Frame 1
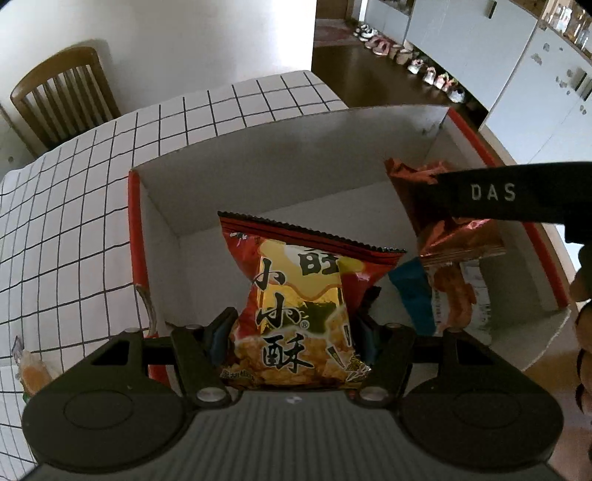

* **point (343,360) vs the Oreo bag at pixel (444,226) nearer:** Point (343,360).
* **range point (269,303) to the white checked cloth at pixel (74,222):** 31 centimetres.
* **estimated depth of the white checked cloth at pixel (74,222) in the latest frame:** 27 centimetres.
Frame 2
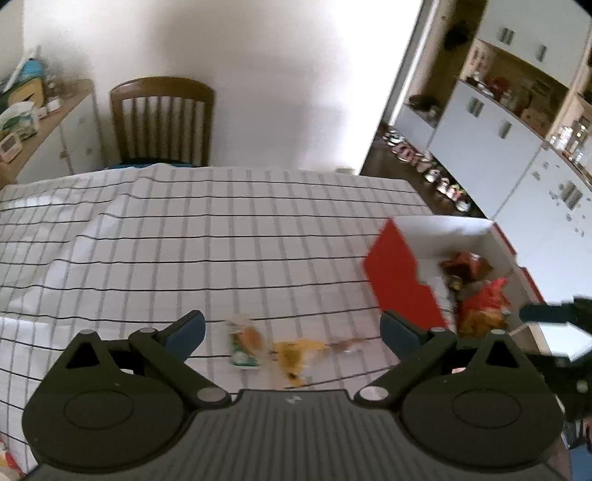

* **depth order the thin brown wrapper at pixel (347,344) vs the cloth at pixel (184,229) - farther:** The cloth.
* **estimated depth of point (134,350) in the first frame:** 7 centimetres.
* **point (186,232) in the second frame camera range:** 42 centimetres.
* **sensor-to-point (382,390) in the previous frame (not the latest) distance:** 6 centimetres.
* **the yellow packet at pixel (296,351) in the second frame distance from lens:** 29 centimetres.
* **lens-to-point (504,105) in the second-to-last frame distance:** 116 centimetres.
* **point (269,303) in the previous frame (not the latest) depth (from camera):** 11 centimetres.
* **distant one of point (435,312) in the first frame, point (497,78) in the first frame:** Point (497,78) in the first frame.
